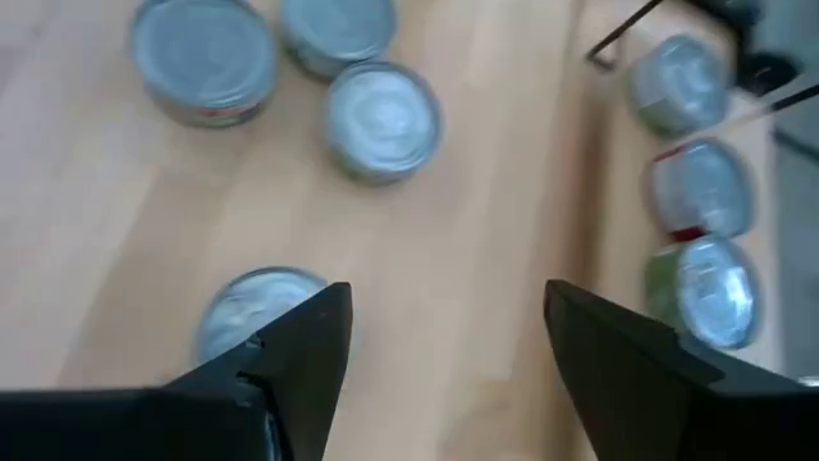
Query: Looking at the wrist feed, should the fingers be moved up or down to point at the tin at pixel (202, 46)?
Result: up
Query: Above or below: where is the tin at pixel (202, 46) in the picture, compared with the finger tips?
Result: Above
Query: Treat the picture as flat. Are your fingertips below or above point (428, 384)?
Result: Above
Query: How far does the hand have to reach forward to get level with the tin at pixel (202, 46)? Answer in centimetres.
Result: 19.0
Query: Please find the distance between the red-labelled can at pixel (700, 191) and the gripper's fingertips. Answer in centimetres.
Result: 31.1
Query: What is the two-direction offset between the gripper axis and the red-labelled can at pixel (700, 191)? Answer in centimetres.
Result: right 21.9, down 3.1
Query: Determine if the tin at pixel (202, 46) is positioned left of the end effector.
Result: Yes
